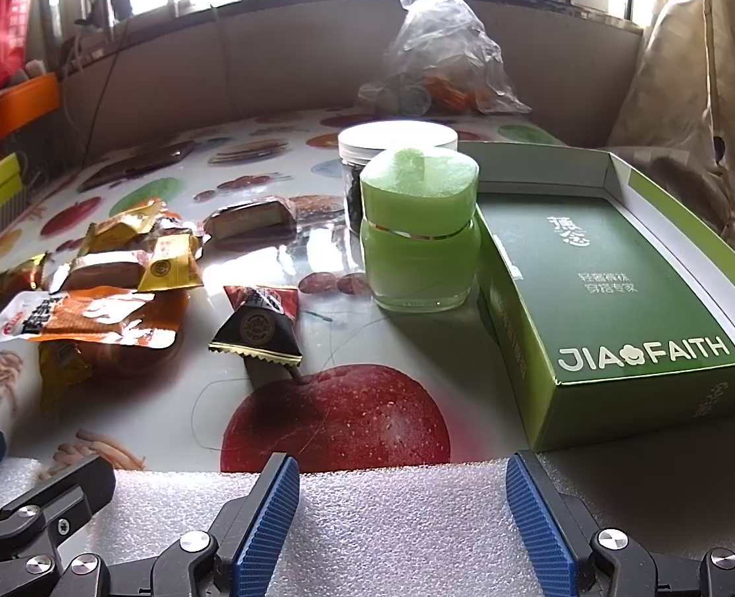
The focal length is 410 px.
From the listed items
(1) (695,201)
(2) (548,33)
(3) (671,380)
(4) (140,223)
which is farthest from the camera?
(2) (548,33)

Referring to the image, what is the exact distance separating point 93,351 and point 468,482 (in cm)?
17.7

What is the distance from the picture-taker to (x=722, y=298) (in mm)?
168

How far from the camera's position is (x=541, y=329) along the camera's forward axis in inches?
6.72

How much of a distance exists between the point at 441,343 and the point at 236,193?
0.24 meters

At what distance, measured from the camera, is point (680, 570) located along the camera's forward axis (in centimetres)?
5.0

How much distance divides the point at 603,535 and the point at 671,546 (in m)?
0.06

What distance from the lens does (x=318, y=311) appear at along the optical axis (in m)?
0.20

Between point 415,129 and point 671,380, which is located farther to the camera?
point 415,129

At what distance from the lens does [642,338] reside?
0.16 m

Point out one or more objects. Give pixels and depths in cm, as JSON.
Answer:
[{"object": "green jar", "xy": [421, 237], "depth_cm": 16.3}, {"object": "open green box", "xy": [632, 276], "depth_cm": 19.8}]

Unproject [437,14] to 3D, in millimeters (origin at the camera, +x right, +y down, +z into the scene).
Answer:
(83, -388, 445)

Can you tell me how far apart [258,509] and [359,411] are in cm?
6.9

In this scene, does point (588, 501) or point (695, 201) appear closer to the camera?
point (588, 501)

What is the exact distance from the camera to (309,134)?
18.77 inches

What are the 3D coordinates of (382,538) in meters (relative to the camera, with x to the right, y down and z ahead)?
(0.003, 0.069, 0.102)

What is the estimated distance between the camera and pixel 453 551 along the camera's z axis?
9.7 centimetres

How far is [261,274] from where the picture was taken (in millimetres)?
225
